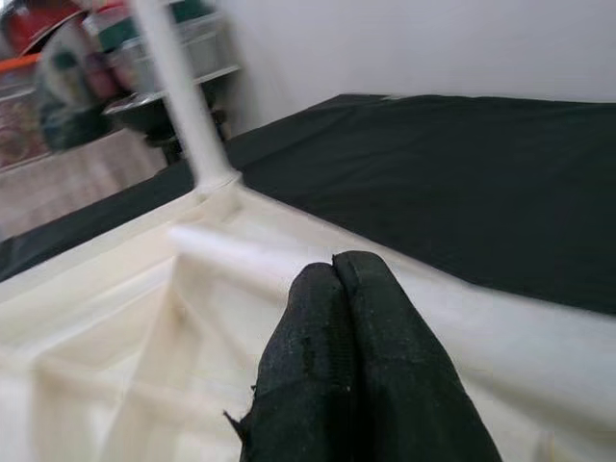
Quick one: depth of the point at [33, 422]?
=> About 21.6 centimeters.
Compute the depth of the point at [10, 147] in camera coordinates.
=> About 110.0 centimeters.
Is the camera closer to the point at [188, 108] than to the point at [139, 85]?
=> Yes.
I want to know how far the point at [100, 174] is from the camera.
=> About 121.9 centimeters.
Give the 3D distance separating the point at [188, 108] and the point at [198, 216].
=> About 11.3 centimeters.
Estimate the distance between the camera and the point at [198, 216].
=> About 41.3 centimeters.
Depth reading at the point at [8, 126]?
=> About 108.5 centimeters.
